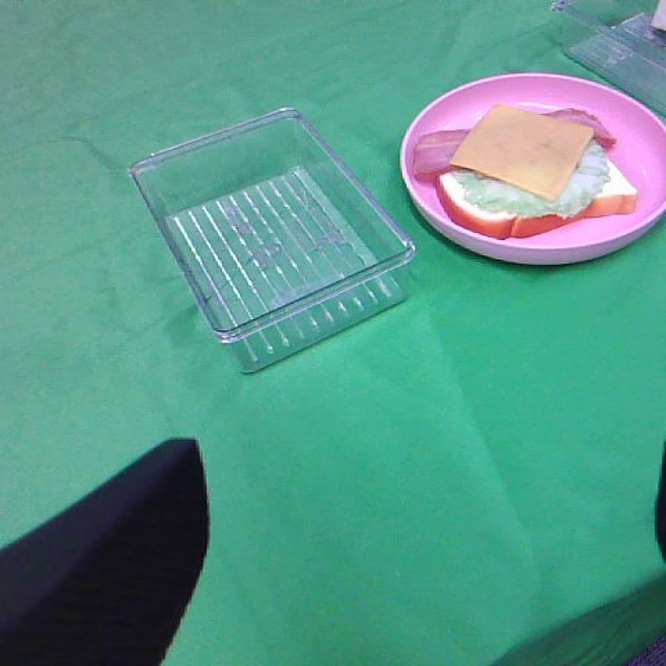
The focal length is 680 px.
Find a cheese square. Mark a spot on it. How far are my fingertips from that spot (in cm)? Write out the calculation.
Where the fingertips would meet: pixel (429, 482), depth ≈ 12.1 cm
Cheese square: pixel (526, 149), depth ≈ 51.8 cm
Forward = object depth - fingertip depth = 51.8 - 12.1 = 39.7 cm
Right of the fingertips ≈ 7.3 cm
Down from the fingertips ≈ -14.8 cm
Distance = √(forward² + right² + down²) = √(39.7² + 7.3² + (-14.8)²) = 43.0 cm
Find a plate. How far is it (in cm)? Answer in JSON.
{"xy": [647, 153], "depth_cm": 54.0}
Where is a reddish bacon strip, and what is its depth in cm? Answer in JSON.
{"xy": [434, 149], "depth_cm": 53.3}
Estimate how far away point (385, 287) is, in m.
0.447
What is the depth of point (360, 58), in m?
0.675
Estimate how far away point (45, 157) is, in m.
0.584
